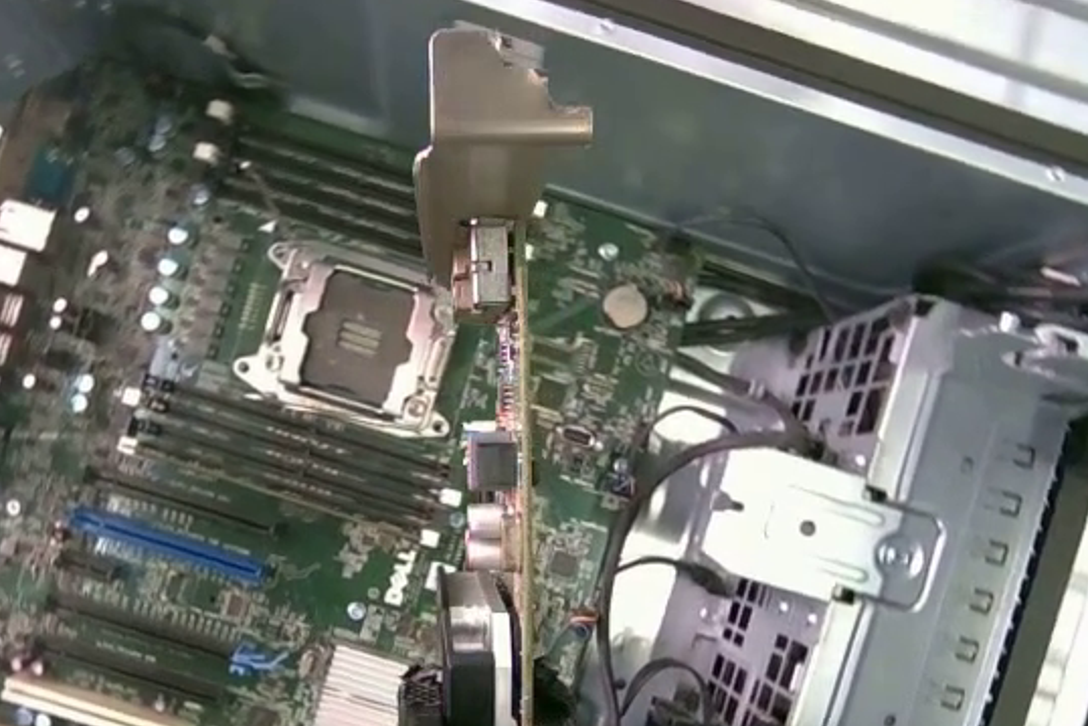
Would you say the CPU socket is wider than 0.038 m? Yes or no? Yes
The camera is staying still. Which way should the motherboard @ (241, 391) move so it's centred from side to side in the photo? Right
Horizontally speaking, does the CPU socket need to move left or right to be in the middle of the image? Right
